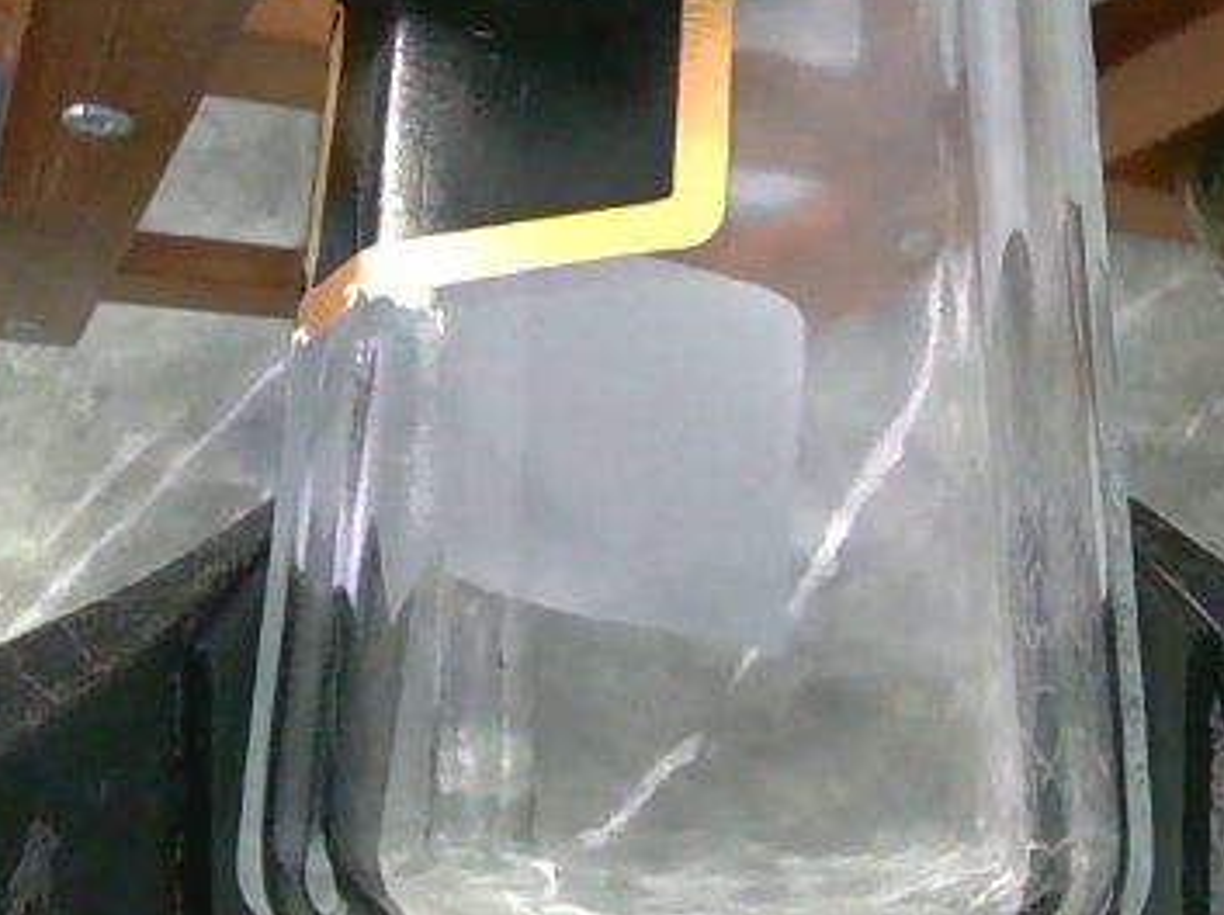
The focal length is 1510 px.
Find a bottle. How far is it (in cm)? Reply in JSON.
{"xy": [688, 857], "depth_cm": 9.8}
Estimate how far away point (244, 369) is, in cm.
34.5
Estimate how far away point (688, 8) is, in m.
0.114
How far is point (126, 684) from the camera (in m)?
0.094
